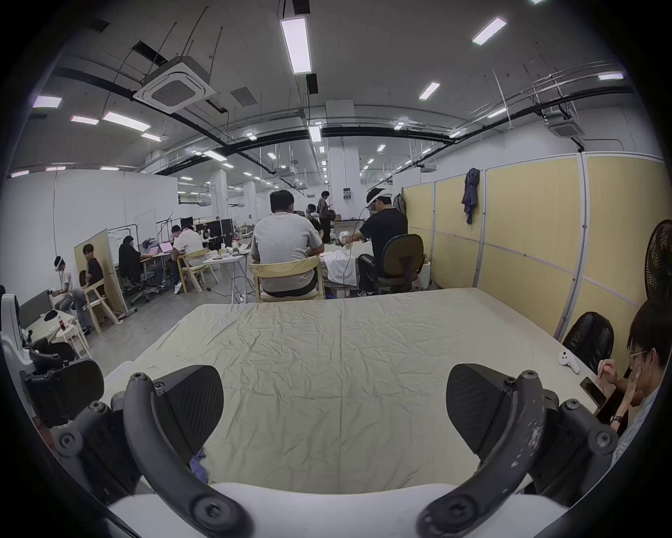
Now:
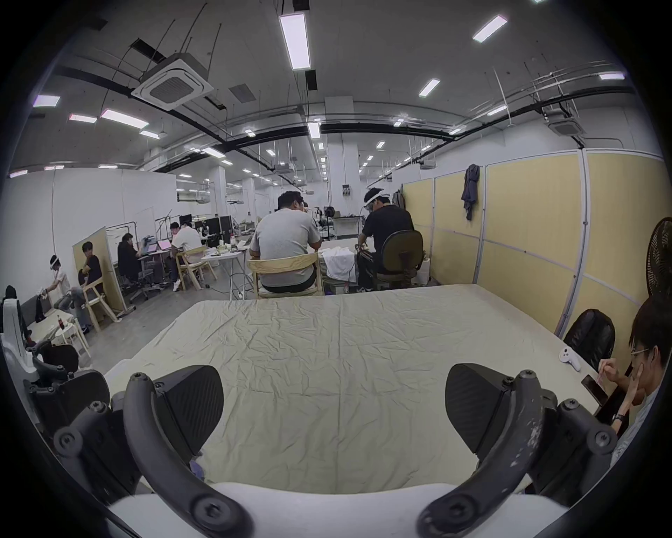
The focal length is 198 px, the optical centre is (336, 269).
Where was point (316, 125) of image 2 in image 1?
[317, 129]
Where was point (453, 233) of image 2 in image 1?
[453, 237]
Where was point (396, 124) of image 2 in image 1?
[396, 127]
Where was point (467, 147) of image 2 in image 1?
[468, 150]
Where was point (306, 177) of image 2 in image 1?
[307, 180]
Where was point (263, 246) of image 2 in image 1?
[263, 250]
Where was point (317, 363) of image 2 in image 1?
[319, 366]
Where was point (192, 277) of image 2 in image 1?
[193, 280]
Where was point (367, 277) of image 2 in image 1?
[368, 281]
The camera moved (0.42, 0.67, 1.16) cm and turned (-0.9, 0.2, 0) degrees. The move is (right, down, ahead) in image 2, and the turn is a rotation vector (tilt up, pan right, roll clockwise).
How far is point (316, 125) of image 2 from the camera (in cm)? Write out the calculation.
Same point in image 1: (317, 129)
Lens distortion: too large to triangulate
Estimated depth ≈ 447.7 cm
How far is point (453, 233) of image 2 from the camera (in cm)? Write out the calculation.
Same point in image 1: (453, 237)
Lens distortion: too large to triangulate
Estimated depth ≈ 192.1 cm
